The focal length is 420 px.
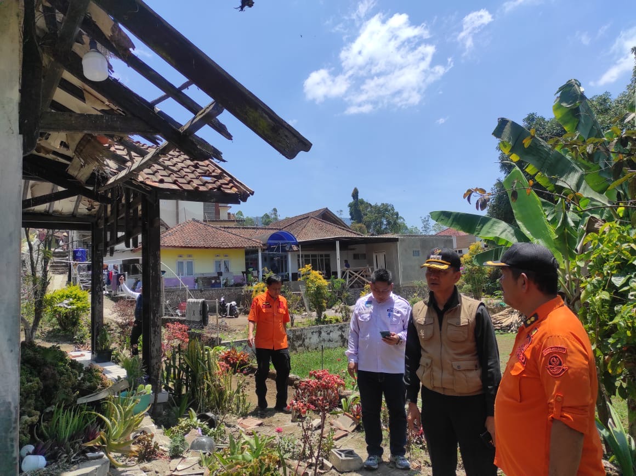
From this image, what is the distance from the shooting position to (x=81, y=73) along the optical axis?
2707mm

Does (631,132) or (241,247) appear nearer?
(631,132)

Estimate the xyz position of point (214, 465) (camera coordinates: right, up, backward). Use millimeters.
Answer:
(-840, -1841, -3406)

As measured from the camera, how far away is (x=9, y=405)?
2.16 m

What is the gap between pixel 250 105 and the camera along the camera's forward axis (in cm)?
260

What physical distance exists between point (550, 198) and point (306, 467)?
1720 cm

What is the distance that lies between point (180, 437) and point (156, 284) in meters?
1.91

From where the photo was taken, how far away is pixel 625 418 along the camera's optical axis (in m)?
5.34

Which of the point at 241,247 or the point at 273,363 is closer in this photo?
the point at 273,363

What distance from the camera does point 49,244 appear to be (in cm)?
926

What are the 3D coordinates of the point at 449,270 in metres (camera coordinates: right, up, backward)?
(0.93, -0.23, -2.98)

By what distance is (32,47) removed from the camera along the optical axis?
241 cm

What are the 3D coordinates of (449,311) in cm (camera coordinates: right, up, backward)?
(94, -53, -300)

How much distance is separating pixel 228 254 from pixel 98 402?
75.1ft

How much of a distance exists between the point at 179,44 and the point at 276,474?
2986mm

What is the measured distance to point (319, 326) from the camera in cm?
1100

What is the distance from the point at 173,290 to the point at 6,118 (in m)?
18.1

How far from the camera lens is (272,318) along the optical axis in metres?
5.80

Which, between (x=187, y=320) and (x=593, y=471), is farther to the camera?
(x=187, y=320)

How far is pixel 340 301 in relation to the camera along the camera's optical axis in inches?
679

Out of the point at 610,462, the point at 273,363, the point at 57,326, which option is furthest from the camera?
the point at 57,326

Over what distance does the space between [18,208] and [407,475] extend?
366cm

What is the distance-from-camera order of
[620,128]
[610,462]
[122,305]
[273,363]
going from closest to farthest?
[620,128], [610,462], [273,363], [122,305]
